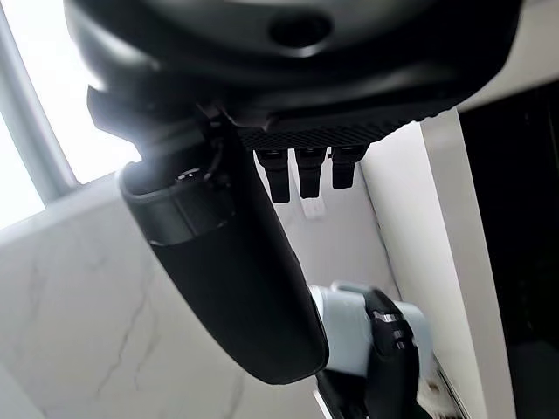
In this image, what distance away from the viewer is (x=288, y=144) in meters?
0.092

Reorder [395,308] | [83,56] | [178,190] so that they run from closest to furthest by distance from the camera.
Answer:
[83,56] → [178,190] → [395,308]

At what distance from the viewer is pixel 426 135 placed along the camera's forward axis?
29.3 cm

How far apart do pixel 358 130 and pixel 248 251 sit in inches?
1.73

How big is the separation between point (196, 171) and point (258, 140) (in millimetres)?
25

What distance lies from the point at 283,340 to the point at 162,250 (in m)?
0.052

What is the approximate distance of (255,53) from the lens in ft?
0.137

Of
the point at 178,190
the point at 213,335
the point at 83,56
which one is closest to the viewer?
the point at 83,56

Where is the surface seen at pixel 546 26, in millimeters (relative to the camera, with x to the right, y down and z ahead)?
(303, -217, 284)

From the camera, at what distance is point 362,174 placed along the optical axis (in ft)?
2.646

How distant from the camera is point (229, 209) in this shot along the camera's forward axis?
0.221 feet

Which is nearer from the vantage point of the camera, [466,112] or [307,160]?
[307,160]

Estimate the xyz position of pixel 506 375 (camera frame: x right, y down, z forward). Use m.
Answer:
(0.315, 0.216, 0.358)

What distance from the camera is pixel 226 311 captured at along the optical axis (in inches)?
3.22

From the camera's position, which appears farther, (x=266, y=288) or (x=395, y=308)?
(x=395, y=308)

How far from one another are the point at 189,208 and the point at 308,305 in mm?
64

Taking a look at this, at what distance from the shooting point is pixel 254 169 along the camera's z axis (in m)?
0.074

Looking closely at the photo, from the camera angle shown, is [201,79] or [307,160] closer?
[201,79]

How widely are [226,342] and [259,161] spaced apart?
9.2 centimetres

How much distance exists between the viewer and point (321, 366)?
127mm

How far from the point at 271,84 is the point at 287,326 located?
75 mm

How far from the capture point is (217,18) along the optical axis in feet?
0.127

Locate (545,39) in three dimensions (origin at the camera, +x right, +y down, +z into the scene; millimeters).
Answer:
(303, -203, 288)
